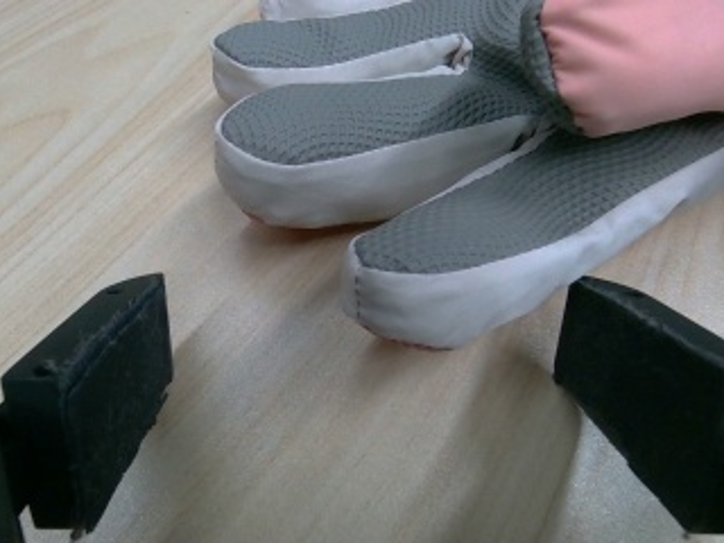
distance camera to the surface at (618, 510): 4 inches
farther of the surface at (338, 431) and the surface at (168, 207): The surface at (168, 207)
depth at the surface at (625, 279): 5 inches
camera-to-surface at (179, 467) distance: 4 inches
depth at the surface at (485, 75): 4 inches
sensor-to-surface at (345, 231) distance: 5 inches
